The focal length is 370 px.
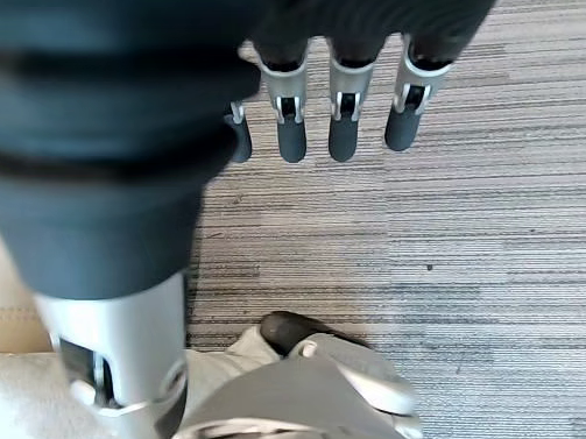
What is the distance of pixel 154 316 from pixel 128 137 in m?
0.040

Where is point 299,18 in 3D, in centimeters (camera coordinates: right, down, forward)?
(0.1, -3.4, 6.3)

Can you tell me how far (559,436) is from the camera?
523 mm

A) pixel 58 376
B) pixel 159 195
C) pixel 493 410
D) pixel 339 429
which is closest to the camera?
pixel 159 195

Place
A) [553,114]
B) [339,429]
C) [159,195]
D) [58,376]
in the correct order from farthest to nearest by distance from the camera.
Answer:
[553,114] > [58,376] > [339,429] > [159,195]

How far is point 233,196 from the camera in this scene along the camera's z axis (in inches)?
25.93

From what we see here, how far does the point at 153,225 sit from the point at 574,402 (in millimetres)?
689

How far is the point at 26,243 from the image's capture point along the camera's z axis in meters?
0.058

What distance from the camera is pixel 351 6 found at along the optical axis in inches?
2.48

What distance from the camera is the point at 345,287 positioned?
59.8 cm

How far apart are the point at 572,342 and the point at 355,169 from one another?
0.417 m

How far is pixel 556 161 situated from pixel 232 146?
2.412 ft

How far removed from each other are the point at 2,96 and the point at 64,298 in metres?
0.038

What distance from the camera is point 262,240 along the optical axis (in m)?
0.630

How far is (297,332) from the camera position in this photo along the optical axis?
0.569m

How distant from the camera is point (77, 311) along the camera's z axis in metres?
0.067

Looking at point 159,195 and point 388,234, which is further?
point 388,234

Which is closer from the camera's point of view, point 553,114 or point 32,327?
point 32,327

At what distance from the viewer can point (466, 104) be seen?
0.684m

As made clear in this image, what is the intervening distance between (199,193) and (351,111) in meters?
0.108

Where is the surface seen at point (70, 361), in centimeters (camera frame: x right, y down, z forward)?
(-4.5, 2.9, 7.2)

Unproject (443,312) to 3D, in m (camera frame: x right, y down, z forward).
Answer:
(0.233, 0.145, 0.580)
